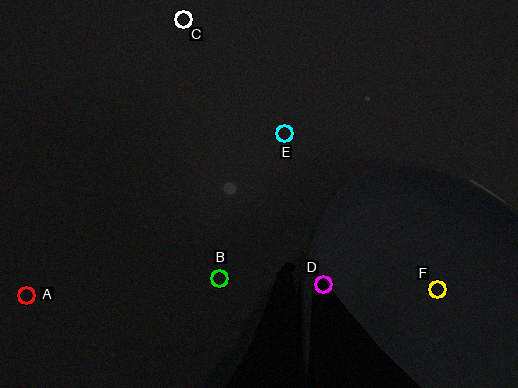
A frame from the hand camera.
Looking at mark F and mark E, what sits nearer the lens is mark F.
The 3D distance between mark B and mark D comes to 55 mm.
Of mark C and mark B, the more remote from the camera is mark C.
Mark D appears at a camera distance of 86 mm.
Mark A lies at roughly 109 mm from the camera.
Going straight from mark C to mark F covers 208 mm.
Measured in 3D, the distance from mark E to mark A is 137 mm.
